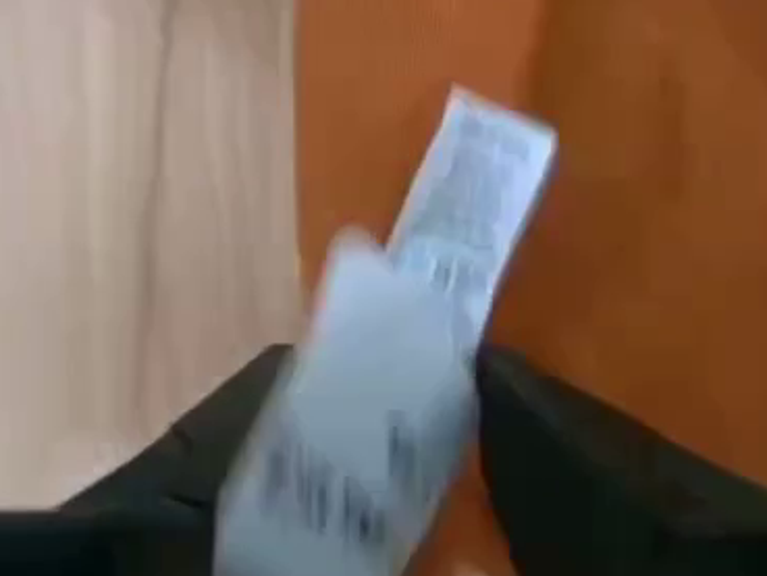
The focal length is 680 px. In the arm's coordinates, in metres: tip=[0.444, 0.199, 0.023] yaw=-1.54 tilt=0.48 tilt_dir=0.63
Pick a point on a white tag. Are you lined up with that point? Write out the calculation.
White tag: at (462, 221)
Going straight down, the gripper lands at: (394, 367)
Gap right in the image: about 0.011 m
Gap up in the image: about 0.023 m
Image right, in the arm's axes = (cos(yaw), sin(yaw)) = (cos(-1.54), sin(-1.54)) = (0.031, -1.000)
Image up, in the arm's axes = (-sin(yaw), cos(yaw)) = (1.000, 0.031)
Move = gap right * image right + gap up * image up = 0.011 * (0.031, -1.000) + 0.023 * (1.000, 0.031) = (0.023, -0.010) m
Target = tip + move = (0.444, 0.199) + (0.023, -0.010) = (0.467, 0.189) m
Distance to move = sqrt(0.023^2 + (-0.010)^2) = 0.025 m
Lined up (within 0.02 m)? 0.025 >= 0.02, so no
